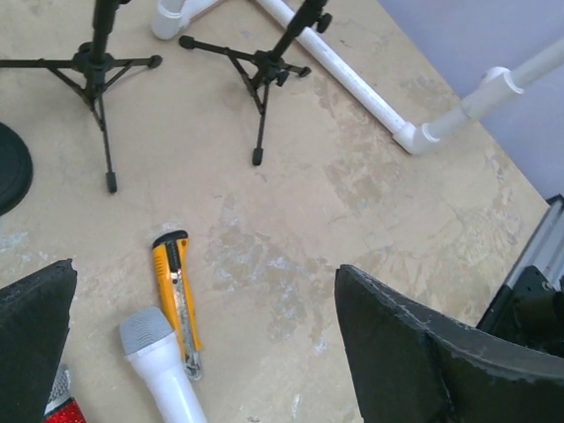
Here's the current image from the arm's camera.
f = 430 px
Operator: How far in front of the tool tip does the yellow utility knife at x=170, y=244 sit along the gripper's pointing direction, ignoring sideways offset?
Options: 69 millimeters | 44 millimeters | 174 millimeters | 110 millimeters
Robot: 174 millimeters
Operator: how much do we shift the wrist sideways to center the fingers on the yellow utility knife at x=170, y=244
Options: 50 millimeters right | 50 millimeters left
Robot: 50 millimeters left
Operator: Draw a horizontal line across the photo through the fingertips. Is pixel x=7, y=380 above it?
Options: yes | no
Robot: no
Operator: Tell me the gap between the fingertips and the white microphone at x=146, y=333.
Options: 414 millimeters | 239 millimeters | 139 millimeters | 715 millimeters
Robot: 239 millimeters
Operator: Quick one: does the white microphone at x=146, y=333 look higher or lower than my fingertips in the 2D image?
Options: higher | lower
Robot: lower
